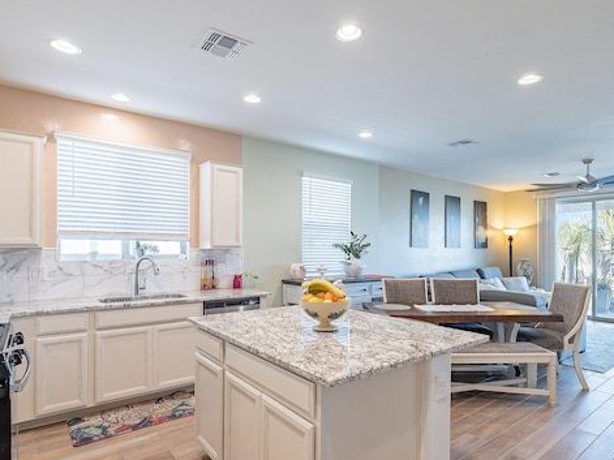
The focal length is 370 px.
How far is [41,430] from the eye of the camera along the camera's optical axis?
9.16ft

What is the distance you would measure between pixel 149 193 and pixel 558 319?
4.15 meters

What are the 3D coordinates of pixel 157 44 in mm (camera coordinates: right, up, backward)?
(-1000, 1231, -2566)

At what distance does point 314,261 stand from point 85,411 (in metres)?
3.04

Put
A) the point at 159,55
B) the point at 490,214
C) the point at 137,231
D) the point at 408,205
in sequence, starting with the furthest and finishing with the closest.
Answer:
the point at 490,214
the point at 408,205
the point at 137,231
the point at 159,55

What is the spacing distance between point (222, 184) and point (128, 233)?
1053 millimetres

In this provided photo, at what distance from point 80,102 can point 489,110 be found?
385 cm

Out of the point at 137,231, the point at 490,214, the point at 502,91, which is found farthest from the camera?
the point at 490,214

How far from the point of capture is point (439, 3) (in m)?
2.08

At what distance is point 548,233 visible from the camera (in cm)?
764

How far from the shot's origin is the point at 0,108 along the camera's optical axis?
3.17 metres

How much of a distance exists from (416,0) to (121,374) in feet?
11.2

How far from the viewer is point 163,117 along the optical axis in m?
3.95

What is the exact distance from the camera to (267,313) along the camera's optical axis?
8.29 feet

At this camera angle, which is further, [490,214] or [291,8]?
[490,214]

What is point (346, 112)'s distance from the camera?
3.76 meters

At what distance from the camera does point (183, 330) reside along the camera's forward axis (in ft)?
11.1

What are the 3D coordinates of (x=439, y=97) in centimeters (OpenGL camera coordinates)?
(119, 118, -335)

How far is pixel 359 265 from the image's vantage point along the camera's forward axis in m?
5.03

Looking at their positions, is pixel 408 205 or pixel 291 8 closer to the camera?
pixel 291 8

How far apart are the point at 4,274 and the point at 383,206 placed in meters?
4.85

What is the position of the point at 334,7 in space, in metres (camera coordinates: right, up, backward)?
(0.15, 1.24, -2.13)

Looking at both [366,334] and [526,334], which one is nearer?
[366,334]
